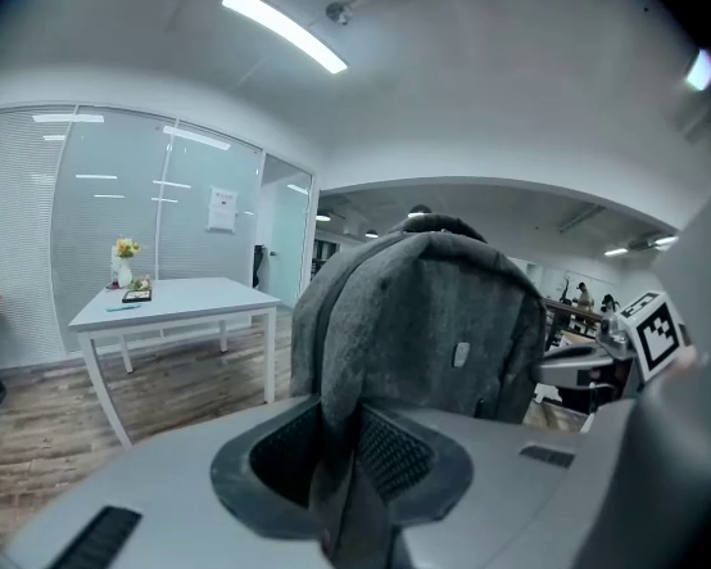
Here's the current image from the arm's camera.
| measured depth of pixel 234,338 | 1.97 meters |
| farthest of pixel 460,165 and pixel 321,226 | pixel 321,226 |
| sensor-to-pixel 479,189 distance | 2.65 meters |
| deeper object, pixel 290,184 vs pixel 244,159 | pixel 290,184 |
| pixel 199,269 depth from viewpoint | 1.75 meters |
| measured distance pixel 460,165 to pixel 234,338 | 3.27 meters |
